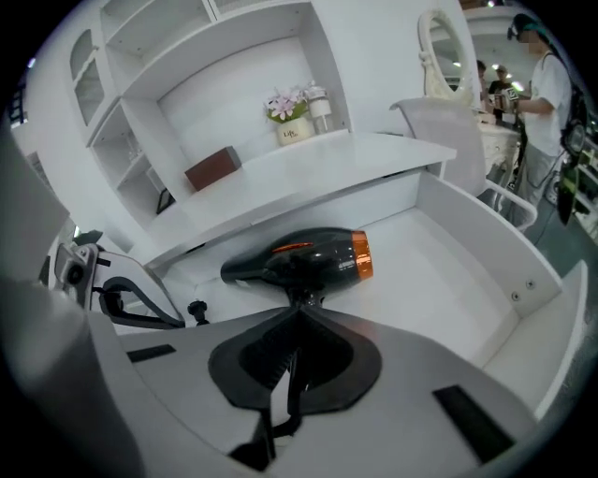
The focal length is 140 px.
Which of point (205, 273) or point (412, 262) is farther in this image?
point (205, 273)

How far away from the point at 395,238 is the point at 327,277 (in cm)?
16.6

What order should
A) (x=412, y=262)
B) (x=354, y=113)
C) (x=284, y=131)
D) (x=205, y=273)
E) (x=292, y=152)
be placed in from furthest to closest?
1. (x=354, y=113)
2. (x=284, y=131)
3. (x=292, y=152)
4. (x=205, y=273)
5. (x=412, y=262)

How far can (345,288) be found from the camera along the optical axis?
0.144 metres

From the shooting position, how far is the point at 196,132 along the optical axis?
18.86 inches

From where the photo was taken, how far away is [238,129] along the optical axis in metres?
0.523

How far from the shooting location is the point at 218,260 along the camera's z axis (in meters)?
0.245

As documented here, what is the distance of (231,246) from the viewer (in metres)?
0.229

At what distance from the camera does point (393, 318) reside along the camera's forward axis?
0.459ft

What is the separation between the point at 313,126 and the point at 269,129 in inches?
9.46

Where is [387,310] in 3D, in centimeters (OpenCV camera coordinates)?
(11.1, 9.0, 15.0)

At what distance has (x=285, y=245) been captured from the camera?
15.4 cm

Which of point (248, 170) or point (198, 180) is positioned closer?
point (248, 170)

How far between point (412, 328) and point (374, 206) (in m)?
0.197

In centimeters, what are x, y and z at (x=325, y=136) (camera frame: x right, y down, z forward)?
(9.1, -35.8, 42.2)

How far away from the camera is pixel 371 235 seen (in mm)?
237

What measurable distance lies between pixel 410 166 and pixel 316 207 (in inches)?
5.85

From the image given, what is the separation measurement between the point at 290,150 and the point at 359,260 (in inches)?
16.99

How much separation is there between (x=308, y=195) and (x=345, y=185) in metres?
0.046

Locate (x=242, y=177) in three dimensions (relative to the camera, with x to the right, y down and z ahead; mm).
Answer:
(-146, -160, 335)

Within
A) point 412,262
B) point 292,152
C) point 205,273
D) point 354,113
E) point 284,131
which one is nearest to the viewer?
point 412,262

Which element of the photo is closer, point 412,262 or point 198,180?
point 412,262

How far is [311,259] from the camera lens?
0.137 meters
